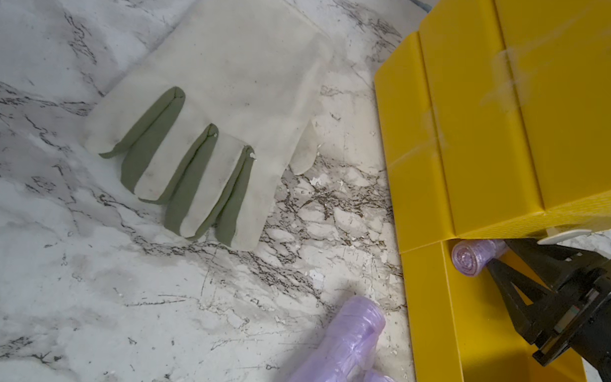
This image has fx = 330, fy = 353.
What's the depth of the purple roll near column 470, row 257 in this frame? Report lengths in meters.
0.344 m

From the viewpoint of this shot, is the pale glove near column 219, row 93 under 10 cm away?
no

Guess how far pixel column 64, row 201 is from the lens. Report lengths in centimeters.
24.0 cm

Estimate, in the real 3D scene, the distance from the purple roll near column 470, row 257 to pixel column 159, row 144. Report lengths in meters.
0.314 m

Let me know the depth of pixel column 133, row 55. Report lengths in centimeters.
29.4 cm

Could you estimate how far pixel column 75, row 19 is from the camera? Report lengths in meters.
0.285 m

